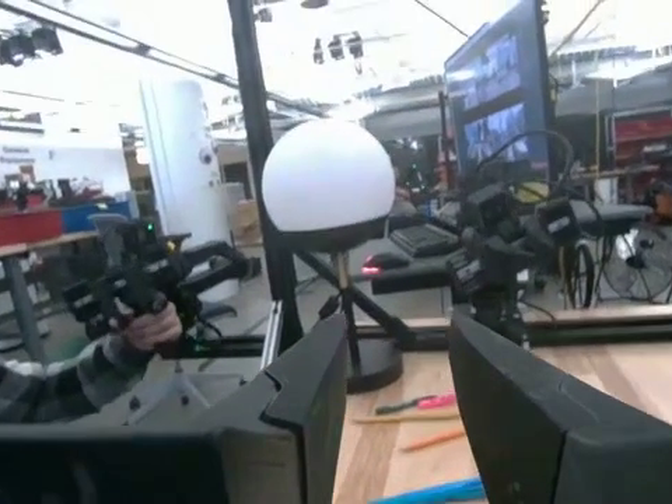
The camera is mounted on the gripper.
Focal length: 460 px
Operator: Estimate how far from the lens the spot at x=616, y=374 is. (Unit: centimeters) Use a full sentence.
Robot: Relative to the camera, the spot at x=616, y=374 sits at a depth of 61.3 cm.
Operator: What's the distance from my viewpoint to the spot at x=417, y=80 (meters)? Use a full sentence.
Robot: The spot at x=417, y=80 has a depth from the camera of 4.736 m.
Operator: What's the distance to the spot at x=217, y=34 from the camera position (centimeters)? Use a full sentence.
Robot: Measured from the camera, the spot at x=217, y=34 is 465.1 cm away.
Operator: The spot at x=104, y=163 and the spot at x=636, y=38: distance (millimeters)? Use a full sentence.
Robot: The spot at x=104, y=163 and the spot at x=636, y=38 are 5657 mm apart.
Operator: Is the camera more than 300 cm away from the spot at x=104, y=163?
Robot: Yes.
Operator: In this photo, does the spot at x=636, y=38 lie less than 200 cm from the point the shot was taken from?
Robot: No.
